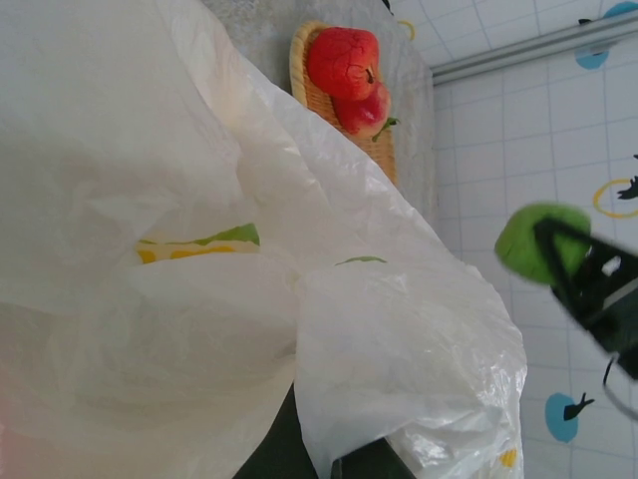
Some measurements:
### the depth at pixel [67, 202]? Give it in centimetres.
19.9 cm

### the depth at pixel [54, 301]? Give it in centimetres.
19.2 cm

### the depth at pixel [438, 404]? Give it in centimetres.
9.5 cm

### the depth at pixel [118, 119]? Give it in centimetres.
21.9 cm

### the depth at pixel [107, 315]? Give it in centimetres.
20.1 cm

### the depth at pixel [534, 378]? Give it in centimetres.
70.4 cm

